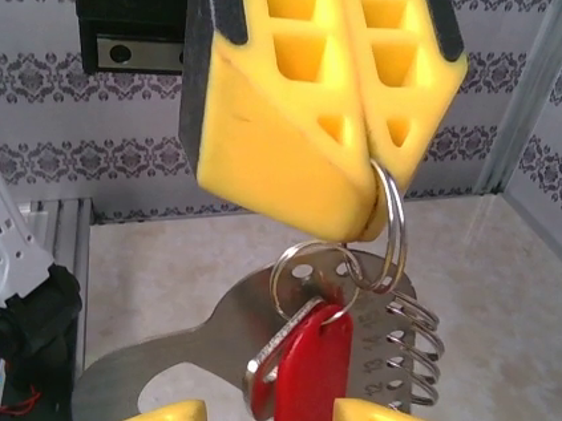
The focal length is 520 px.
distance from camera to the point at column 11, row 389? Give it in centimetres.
53.6cm.
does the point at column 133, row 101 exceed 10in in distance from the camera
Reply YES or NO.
YES.
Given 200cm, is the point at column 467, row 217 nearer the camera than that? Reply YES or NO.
YES.
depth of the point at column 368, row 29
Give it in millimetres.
100mm.
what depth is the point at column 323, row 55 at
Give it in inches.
3.9in.
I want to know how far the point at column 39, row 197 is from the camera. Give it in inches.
31.3in.
